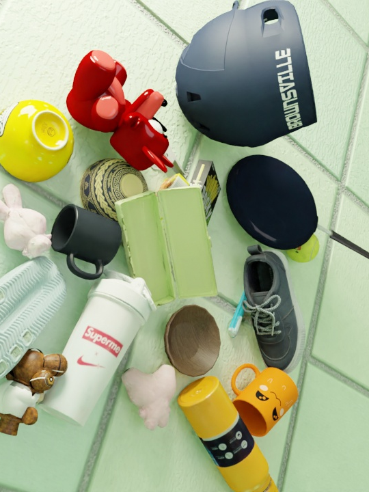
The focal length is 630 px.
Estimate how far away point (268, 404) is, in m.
1.046
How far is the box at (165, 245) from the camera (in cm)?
96.3
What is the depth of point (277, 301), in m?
1.062
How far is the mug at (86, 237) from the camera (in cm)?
90.1
